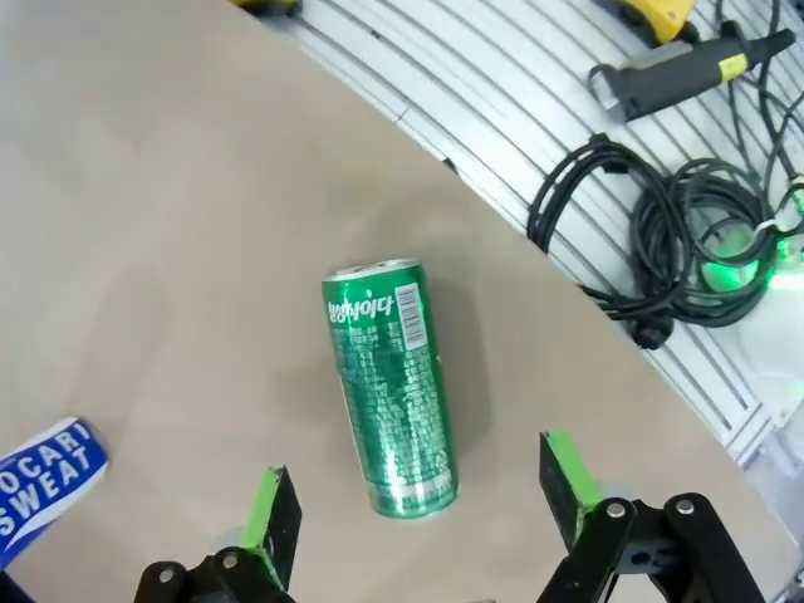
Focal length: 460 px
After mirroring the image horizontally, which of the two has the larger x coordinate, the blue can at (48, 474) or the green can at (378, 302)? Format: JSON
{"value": "the blue can"}
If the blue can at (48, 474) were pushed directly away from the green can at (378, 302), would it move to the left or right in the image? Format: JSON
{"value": "left"}
